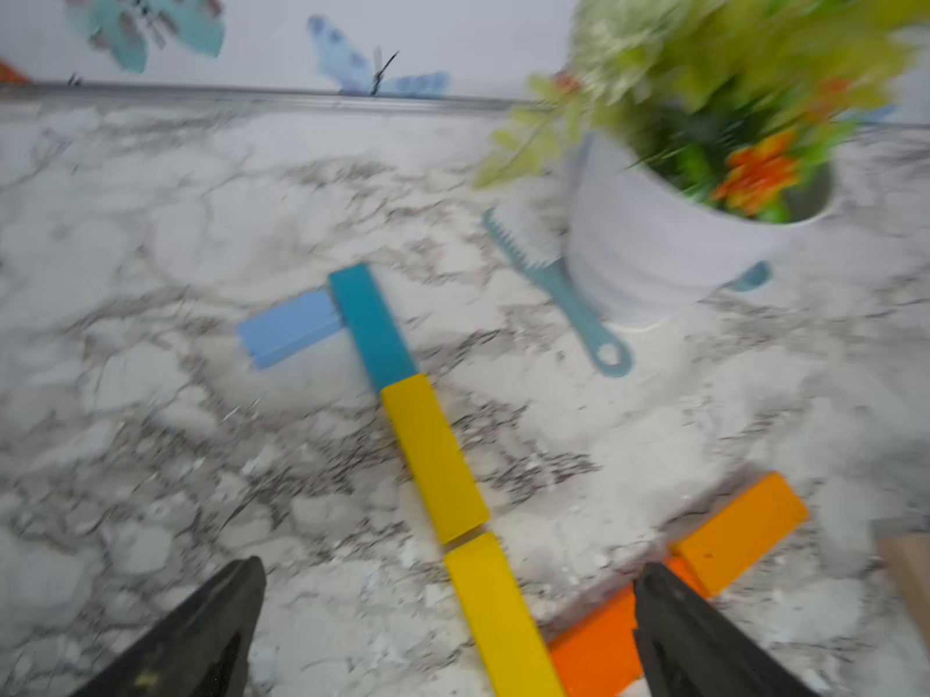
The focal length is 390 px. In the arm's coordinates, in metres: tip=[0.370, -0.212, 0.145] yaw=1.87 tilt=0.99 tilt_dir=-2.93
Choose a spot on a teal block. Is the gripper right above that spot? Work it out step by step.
Teal block: at (371, 326)
Where the gripper would land: (410, 584)
Gap right in the picture ≈ -0.032 m
Gap up in the picture ≈ 0.138 m
Picture right, in the arm's axes = (cos(yaw), sin(yaw)) = (cos(1.87), sin(1.87)) = (-0.295, 0.956)
Picture up, in the arm's axes = (-sin(yaw), cos(yaw)) = (-0.956, -0.295)
Move = gap right · picture right + gap up · picture up = -0.032 · (-0.295, 0.956) + 0.138 · (-0.956, -0.295) = (-0.122, -0.071) m
Target = tip + move = (0.370, -0.212) + (-0.122, -0.071) = (0.248, -0.283) m
Distance to move = √((-0.122)² + (-0.071)²) = 0.141 m
Lined up (within 0.02 m)? 0.141 ≥ 0.02, so no
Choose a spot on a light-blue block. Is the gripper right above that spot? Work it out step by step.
Light-blue block: at (289, 326)
Where the gripper would land: (410, 584)
Gap right in the picture ≈ -0.084 m
Gap up in the picture ≈ 0.135 m
Picture right, in the arm's axes = (cos(yaw), sin(yaw)) = (cos(1.87), sin(1.87)) = (-0.295, 0.956)
Picture up, in the arm's axes = (-sin(yaw), cos(yaw)) = (-0.956, -0.295)
Move = gap right · picture right + gap up · picture up = -0.084 · (-0.295, 0.956) + 0.135 · (-0.956, -0.295) = (-0.104, -0.120) m
Target = tip + move = (0.370, -0.212) + (-0.104, -0.120) = (0.266, -0.332) m
Distance to move = √((-0.104)² + (-0.120)²) = 0.159 m
Lined up (within 0.02 m)? 0.159 ≥ 0.02, so no
